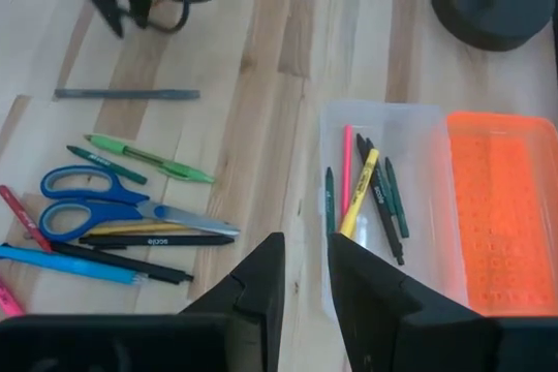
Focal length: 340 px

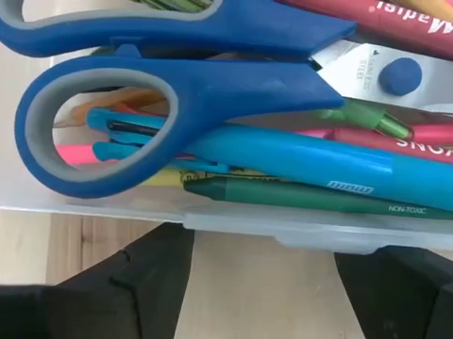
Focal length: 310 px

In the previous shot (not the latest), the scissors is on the left.
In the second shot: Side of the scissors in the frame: right.
